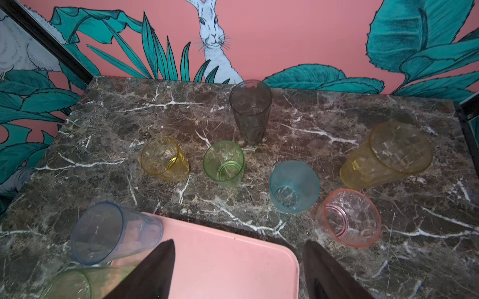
Would the frosted blue tumbler at 283,193 survive a crop that discards everything to the right of the gripper?
Answer: No
If the gripper was sweeping rightward in the camera view to line up with the frosted blue tumbler at 283,193 and stopped now, which describes its error, stopped short or overshot?
Answer: Stopped short
